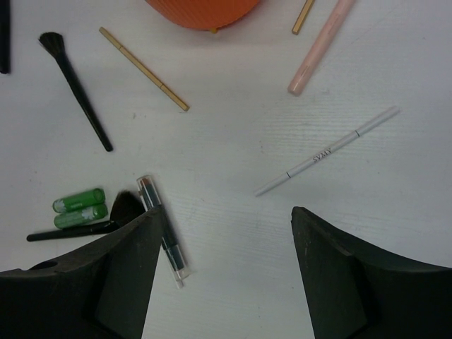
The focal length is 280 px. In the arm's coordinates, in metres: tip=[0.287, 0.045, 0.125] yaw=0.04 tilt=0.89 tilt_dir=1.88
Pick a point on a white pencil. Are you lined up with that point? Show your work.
White pencil: at (326, 152)
Going straight down, the gripper lands at: (268, 195)
Gap right in the image ≈ 0.056 m
Gap up in the image ≈ 0.042 m
Image right, in the arm's axes = (cos(yaw), sin(yaw)) = (cos(0.04), sin(0.04)) = (0.999, 0.040)
Image up, in the arm's axes = (-sin(yaw), cos(yaw)) = (-0.040, 0.999)
Move = gap right × image right + gap up × image up = 0.056 × (0.999, 0.040) + 0.042 × (-0.040, 0.999) = (0.054, 0.044) m
Goal = tip + move = (0.287, 0.045) + (0.054, 0.044) = (0.341, 0.089) m
Distance to move = √(0.054² + 0.044²) = 0.070 m
Lined up (within 0.02 m)? 0.070 ≥ 0.02, so no
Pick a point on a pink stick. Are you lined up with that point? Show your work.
Pink stick: at (321, 46)
Going straight down, the gripper lands at: (268, 195)
Gap right in the image ≈ 0.052 m
Gap up in the image ≈ 0.140 m
Image right, in the arm's axes = (cos(yaw), sin(yaw)) = (cos(0.04), sin(0.04)) = (0.999, 0.040)
Image up, in the arm's axes = (-sin(yaw), cos(yaw)) = (-0.040, 0.999)
Move = gap right × image right + gap up × image up = 0.052 × (0.999, 0.040) + 0.140 × (-0.040, 0.999) = (0.046, 0.142) m
Goal = tip + move = (0.287, 0.045) + (0.046, 0.142) = (0.333, 0.187) m
Distance to move = √(0.046² + 0.142²) = 0.149 m
Lined up (within 0.02 m)? 0.149 ≥ 0.02, so no
